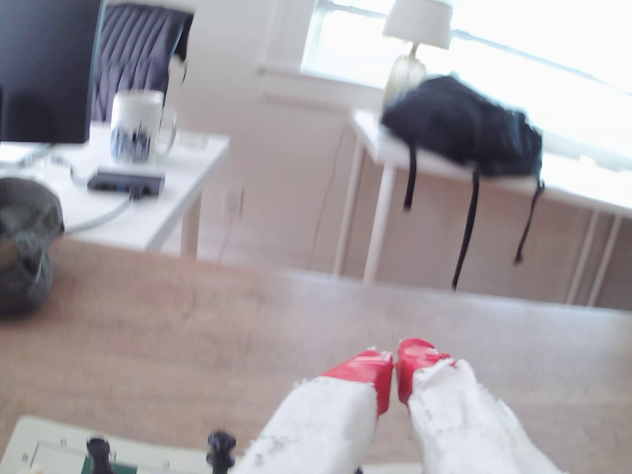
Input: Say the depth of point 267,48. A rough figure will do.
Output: 199 centimetres
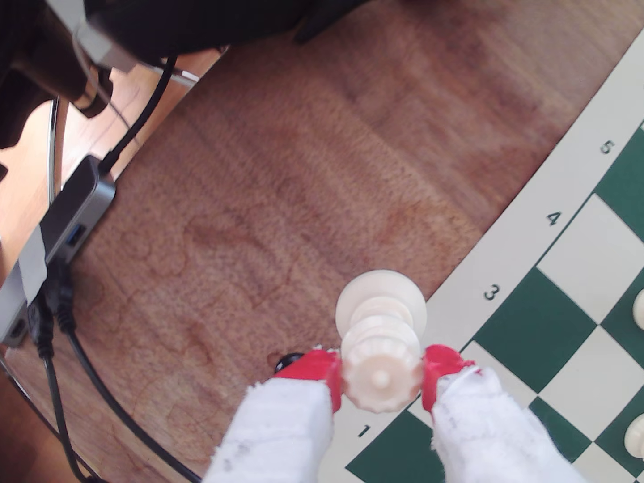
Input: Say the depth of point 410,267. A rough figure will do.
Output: 20 centimetres
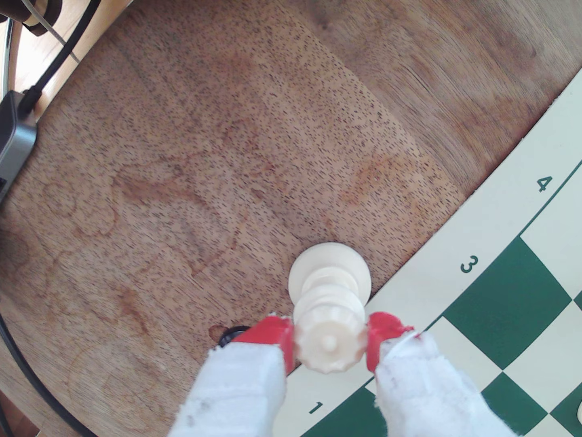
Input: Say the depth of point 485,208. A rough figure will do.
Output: 15 centimetres
